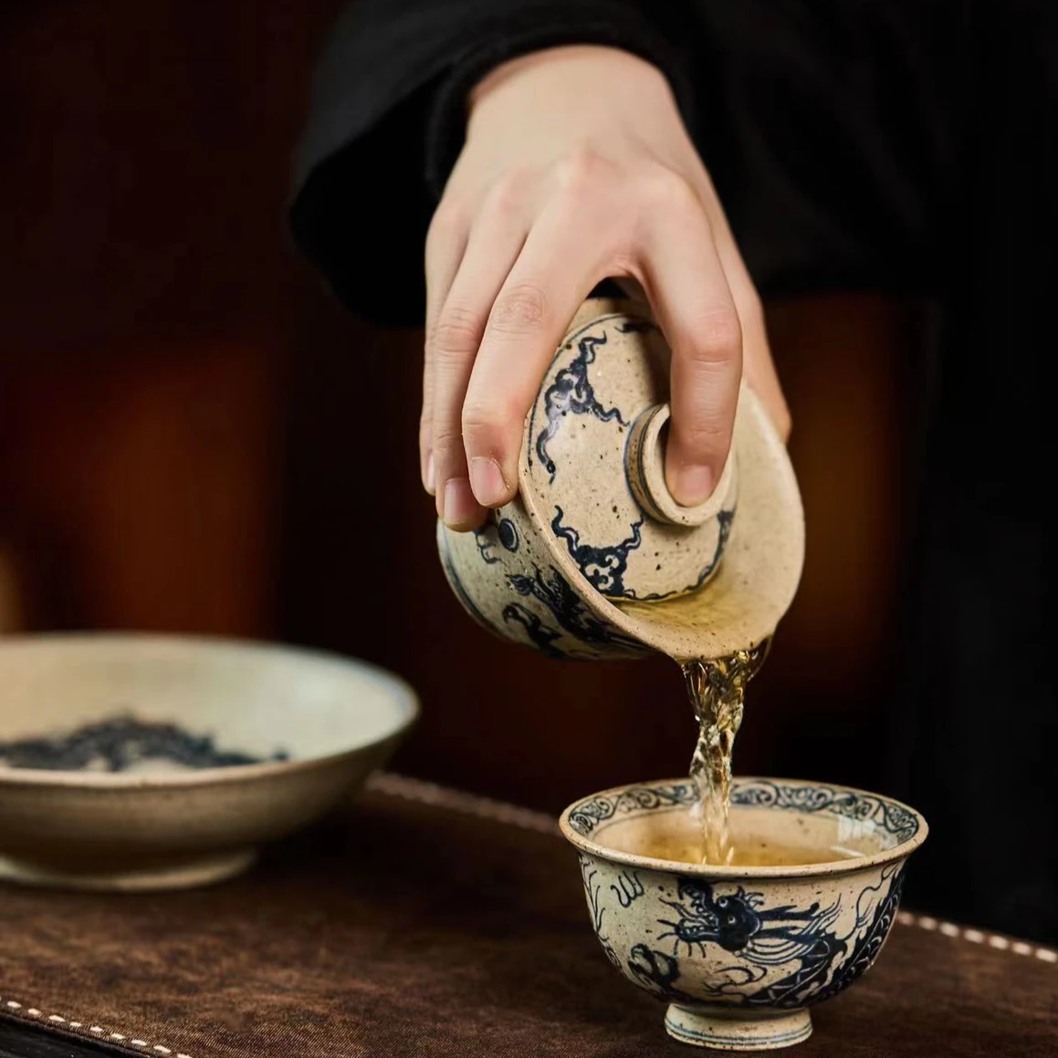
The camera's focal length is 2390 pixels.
Prompt: Measure longest side of the teacup foot.
Response: Approx. 3.6 centimetres.

Prompt: Measure longest side of the teacup rim at pixel (746, 871).
Response: Approx. 8.3 centimetres.

Prompt: Not the pixel distance, the real one: how far is the teacup foot at pixel (736, 1029) from the teacup rim at pixel (746, 871)?
Response: Approx. 5.3 centimetres.

Prompt: To grasp the teacup at pixel (744, 911), what opening width is needed?
Response: Approx. 7.3 centimetres.

